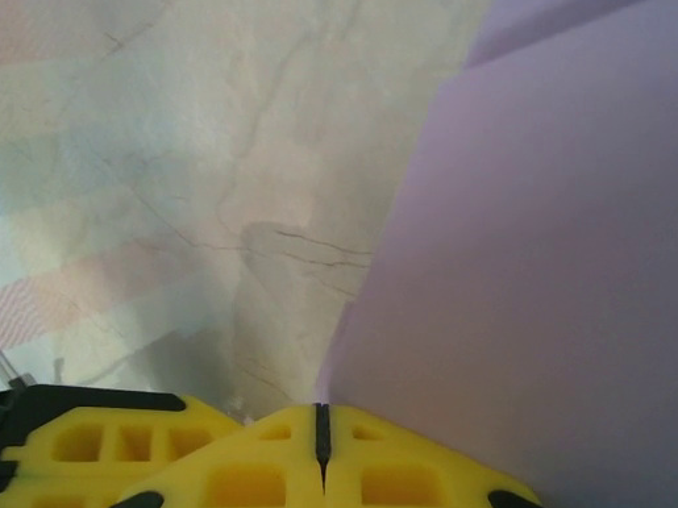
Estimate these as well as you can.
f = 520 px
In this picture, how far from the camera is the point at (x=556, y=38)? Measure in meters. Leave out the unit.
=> 0.054
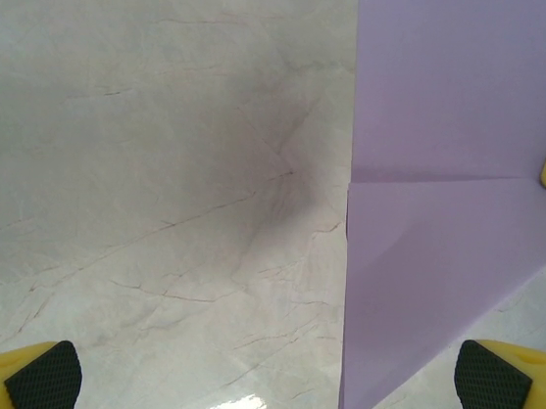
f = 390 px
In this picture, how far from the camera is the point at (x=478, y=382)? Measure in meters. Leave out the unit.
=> 0.084
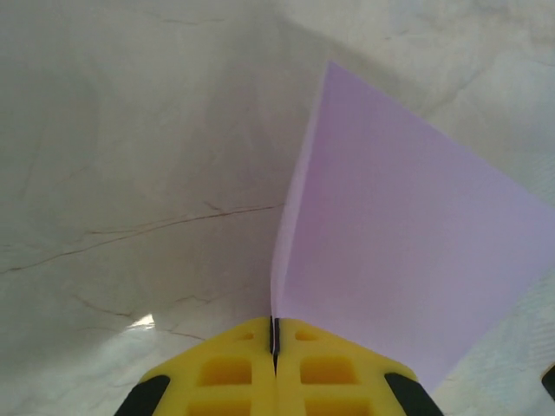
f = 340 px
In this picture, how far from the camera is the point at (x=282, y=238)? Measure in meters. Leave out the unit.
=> 0.122
